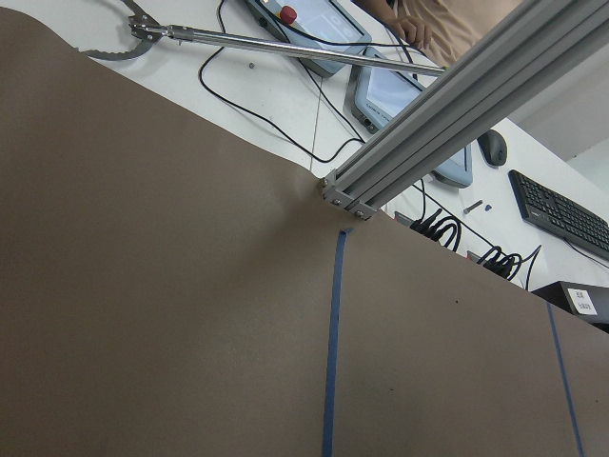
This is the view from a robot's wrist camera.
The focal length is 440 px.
Tell me which of pixel (x=176, y=308) and pixel (x=393, y=102) is more distant from the lens.
Answer: pixel (x=393, y=102)
How much distance separates the camera from pixel (x=35, y=350)? Write numbers in words.
Answer: twenty-nine centimetres
How far back from the lens is pixel (x=332, y=427)? Write numbers in words.
Answer: thirty-eight centimetres
What's the distance from my viewpoint to pixel (x=86, y=66)? Write numbers in words.
Answer: forty-one centimetres
How much distance separates the camera from pixel (x=3, y=399)? Write numbers in words.
Answer: twenty-seven centimetres
